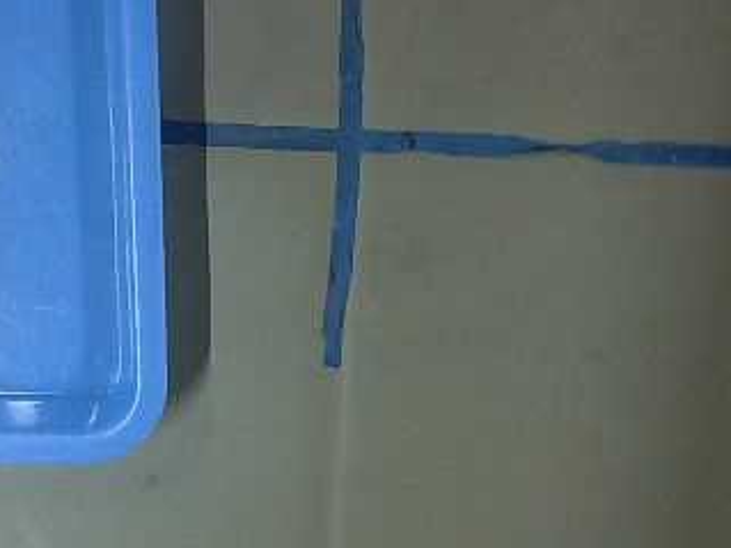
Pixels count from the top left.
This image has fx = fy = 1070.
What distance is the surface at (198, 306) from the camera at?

Depth: 0.475 m.

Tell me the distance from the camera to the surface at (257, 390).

Maybe 0.484 m.

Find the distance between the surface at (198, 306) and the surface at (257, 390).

I'd say 0.048 m.

